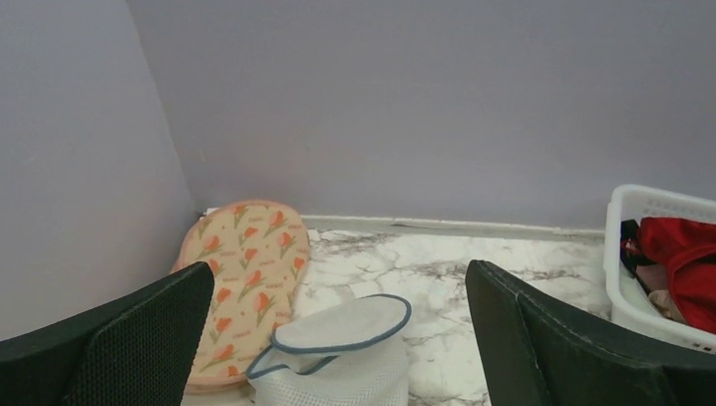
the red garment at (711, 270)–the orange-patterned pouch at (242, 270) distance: 56.9 cm
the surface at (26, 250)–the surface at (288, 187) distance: 37.7 cm
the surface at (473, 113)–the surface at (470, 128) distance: 2.3 cm
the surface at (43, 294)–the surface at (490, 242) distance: 58.4 cm
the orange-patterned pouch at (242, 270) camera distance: 60.4 cm
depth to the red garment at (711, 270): 46.9 cm
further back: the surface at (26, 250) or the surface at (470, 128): The surface at (470, 128)
